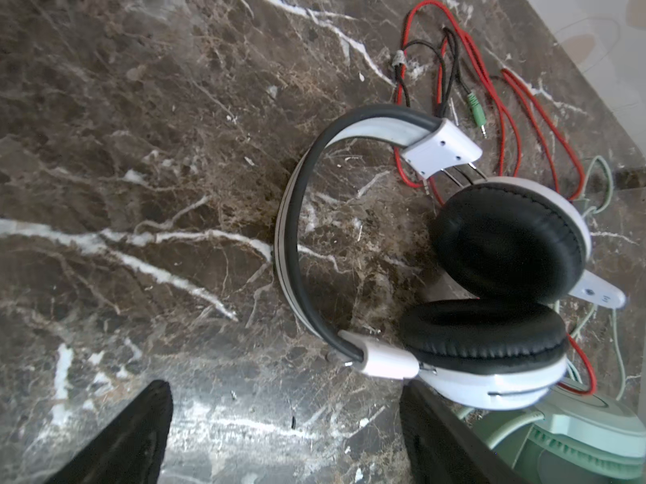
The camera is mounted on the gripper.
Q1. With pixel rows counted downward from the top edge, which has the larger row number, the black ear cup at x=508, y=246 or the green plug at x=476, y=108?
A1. the black ear cup

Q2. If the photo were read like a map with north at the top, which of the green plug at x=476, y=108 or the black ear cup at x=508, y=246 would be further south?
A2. the black ear cup

